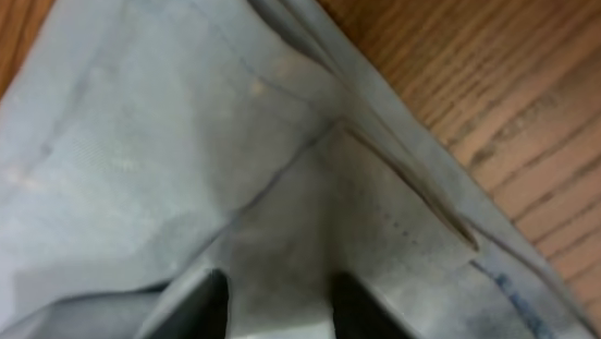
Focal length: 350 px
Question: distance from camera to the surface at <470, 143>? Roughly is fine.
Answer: ~0.10m

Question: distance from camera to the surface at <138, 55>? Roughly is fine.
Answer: ~0.09m

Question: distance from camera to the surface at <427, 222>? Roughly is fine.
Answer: ~0.10m

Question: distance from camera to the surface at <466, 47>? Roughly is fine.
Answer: ~0.09m

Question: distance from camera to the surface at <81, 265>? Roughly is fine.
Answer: ~0.12m

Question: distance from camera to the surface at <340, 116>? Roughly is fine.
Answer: ~0.09m

